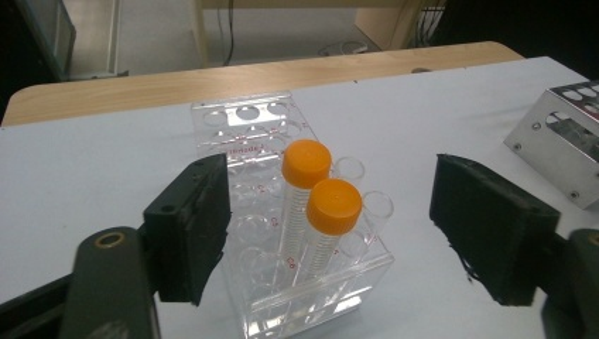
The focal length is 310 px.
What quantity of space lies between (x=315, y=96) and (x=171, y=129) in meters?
0.169

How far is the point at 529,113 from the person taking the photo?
322 mm

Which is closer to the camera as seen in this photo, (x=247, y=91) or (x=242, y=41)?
(x=247, y=91)

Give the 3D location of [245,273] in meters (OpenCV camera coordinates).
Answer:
(-0.026, 0.050, 0.147)

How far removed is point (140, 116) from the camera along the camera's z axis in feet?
1.030

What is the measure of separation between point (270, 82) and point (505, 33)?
114.9 cm

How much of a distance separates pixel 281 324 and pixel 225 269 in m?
0.066

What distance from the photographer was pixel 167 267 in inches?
2.66

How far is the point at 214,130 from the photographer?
0.695 feet

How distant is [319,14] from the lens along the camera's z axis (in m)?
2.291

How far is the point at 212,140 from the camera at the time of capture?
0.206 metres

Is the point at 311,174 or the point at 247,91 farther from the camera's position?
the point at 247,91

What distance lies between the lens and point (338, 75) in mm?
454

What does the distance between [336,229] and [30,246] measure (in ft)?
0.737

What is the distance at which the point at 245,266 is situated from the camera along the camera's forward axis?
0.488 ft

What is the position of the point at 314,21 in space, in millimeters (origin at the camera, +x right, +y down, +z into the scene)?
(108, -1058, 2189)

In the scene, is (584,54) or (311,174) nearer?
(311,174)

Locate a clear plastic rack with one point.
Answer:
[247,133]
